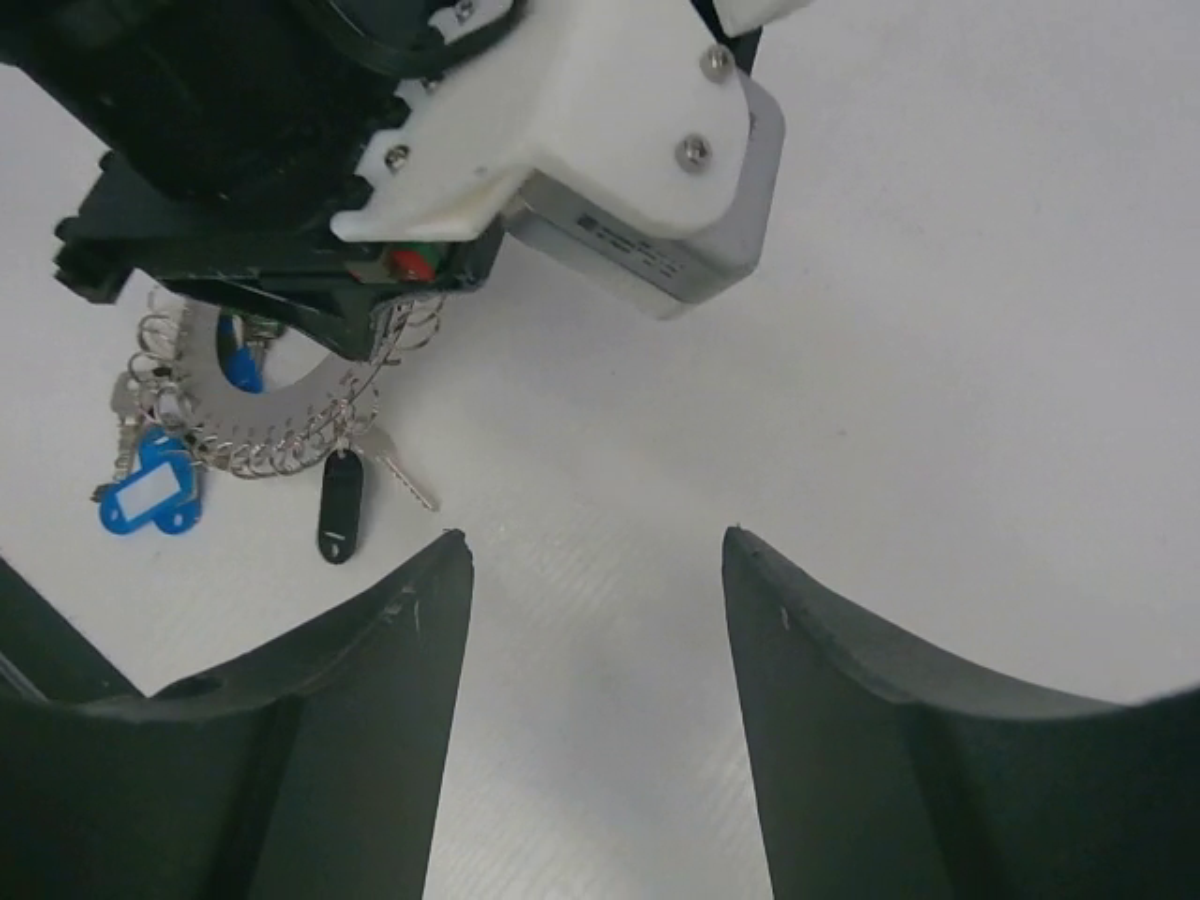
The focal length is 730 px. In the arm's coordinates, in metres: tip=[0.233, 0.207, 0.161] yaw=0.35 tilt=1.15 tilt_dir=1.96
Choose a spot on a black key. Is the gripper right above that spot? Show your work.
Black key: at (344, 482)
Where the gripper would land: (630, 602)
Gap right in the image ≈ -0.117 m
Gap up in the image ≈ 0.048 m
Image right, in the arm's axes = (cos(yaw), sin(yaw)) = (cos(0.35), sin(0.35)) = (0.939, 0.343)
Image up, in the arm's axes = (-sin(yaw), cos(yaw)) = (-0.343, 0.939)
Move = gap right × image right + gap up × image up = -0.117 × (0.939, 0.343) + 0.048 × (-0.343, 0.939) = (-0.126, 0.005) m
New position = tip + move = (0.233, 0.207) + (-0.126, 0.005) = (0.107, 0.212) m
Distance to move = √((-0.126)² + 0.005²) = 0.126 m
Lined up (within 0.02 m)? 0.126 ≥ 0.02, so no
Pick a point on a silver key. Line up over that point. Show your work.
Silver key: at (377, 445)
Where the gripper would land: (630, 602)
Gap right in the image ≈ -0.107 m
Gap up in the image ≈ 0.067 m
Image right, in the arm's axes = (cos(yaw), sin(yaw)) = (cos(0.35), sin(0.35)) = (0.939, 0.343)
Image up, in the arm's axes = (-sin(yaw), cos(yaw)) = (-0.343, 0.939)
Move = gap right × image right + gap up × image up = -0.107 × (0.939, 0.343) + 0.067 × (-0.343, 0.939) = (-0.123, 0.026) m
New position = tip + move = (0.233, 0.207) + (-0.123, 0.026) = (0.110, 0.233) m
Distance to move = √((-0.123)² + 0.026²) = 0.126 m
Lined up before the move (within 0.02 m)? 0.126 ≥ 0.02, so no
